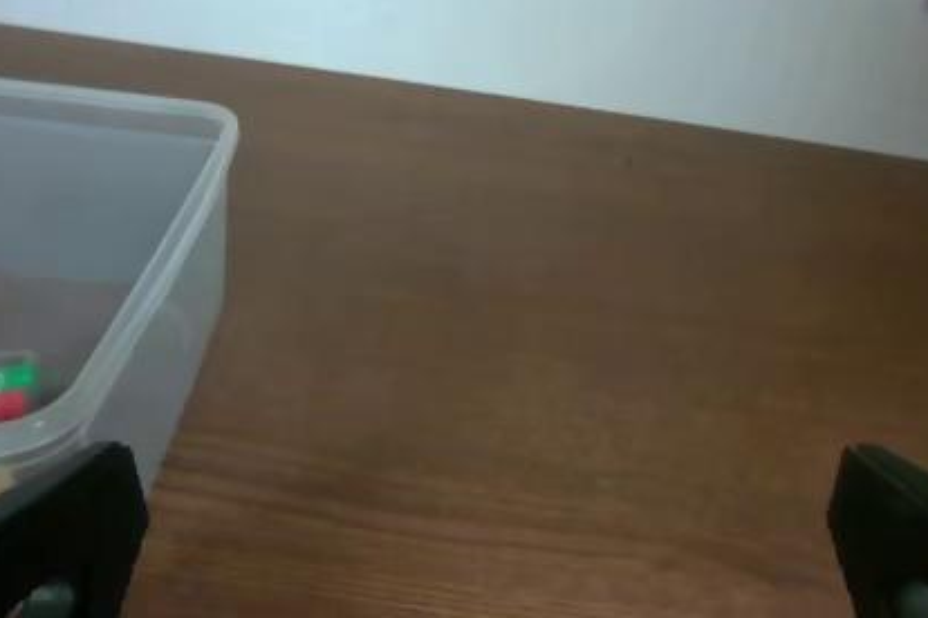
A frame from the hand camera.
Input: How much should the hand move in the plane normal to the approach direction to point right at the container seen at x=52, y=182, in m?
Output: Move the gripper 0.197 m to the left and 0.053 m down.
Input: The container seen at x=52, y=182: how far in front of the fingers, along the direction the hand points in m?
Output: I'd say 0.232 m.
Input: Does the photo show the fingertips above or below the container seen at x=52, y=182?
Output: In the photo, the fingertips are below the container seen at x=52, y=182.
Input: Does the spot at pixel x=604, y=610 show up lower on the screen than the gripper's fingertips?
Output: Yes.
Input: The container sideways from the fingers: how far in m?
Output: 0.197 m to the left, more or less.
